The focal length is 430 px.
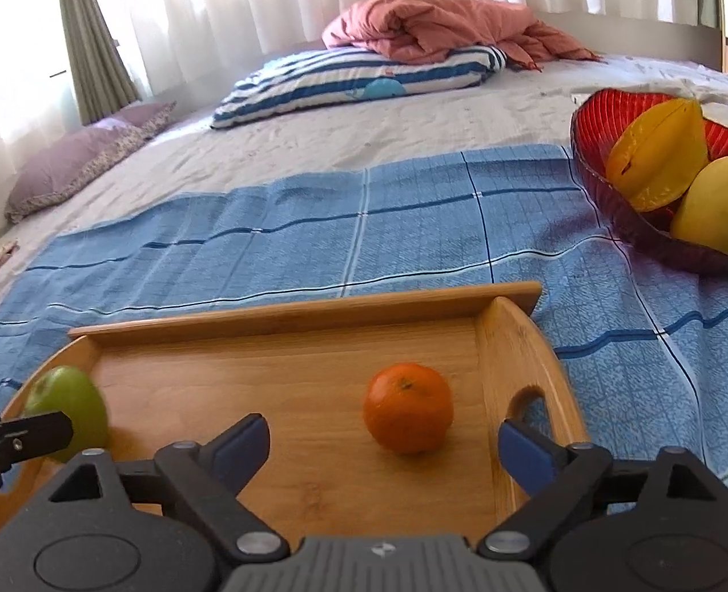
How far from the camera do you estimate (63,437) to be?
17.3 cm

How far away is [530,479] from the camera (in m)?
0.101

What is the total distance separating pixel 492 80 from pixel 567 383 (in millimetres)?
868

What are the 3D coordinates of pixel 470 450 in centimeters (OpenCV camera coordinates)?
(4.9, 7.1, 18.3)

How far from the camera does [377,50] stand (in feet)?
2.830

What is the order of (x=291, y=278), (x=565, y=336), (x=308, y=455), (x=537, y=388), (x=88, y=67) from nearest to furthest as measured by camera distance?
(x=537, y=388) → (x=308, y=455) → (x=565, y=336) → (x=291, y=278) → (x=88, y=67)

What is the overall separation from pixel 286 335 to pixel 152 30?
1625 mm

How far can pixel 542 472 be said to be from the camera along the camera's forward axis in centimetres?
9.4

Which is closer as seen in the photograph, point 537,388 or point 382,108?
point 537,388

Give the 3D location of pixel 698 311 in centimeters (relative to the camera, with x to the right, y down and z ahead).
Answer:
(21.0, 0.7, 20.8)

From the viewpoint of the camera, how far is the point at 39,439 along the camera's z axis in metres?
0.153

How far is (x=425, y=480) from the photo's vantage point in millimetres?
177

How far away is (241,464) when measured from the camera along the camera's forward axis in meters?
0.108

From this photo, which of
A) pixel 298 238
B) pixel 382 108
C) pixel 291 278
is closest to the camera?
pixel 291 278

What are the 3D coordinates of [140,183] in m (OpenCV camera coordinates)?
(-0.463, -0.235, 0.774)

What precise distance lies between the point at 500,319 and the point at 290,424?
128mm

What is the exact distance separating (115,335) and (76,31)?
1.519 metres

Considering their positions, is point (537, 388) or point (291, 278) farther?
point (291, 278)

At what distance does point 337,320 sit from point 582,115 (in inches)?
11.04

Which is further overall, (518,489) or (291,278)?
(291,278)

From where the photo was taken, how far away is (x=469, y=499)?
16.4 centimetres

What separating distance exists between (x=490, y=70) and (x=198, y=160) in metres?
0.653

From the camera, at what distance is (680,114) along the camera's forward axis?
25.6 cm
